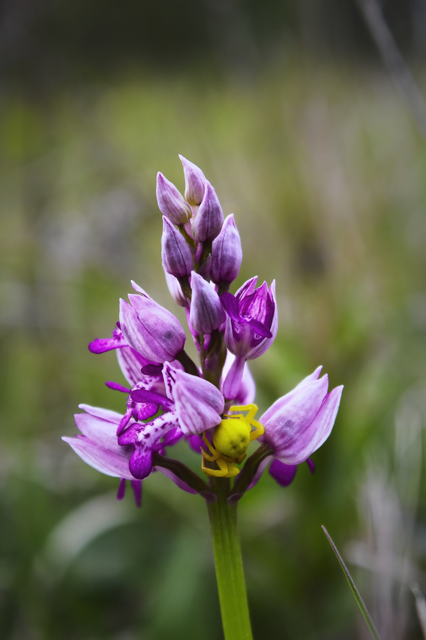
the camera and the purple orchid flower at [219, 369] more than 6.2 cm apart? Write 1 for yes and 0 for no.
1
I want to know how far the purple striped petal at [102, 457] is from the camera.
Roughly 9.5 cm
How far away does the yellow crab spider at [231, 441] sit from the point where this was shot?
Roughly 9.1 cm
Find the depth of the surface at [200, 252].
Roughly 10.1 cm
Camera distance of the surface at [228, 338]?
Roughly 9.6 cm
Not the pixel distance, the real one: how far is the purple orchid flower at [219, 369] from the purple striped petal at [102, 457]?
Roughly 1.9 cm
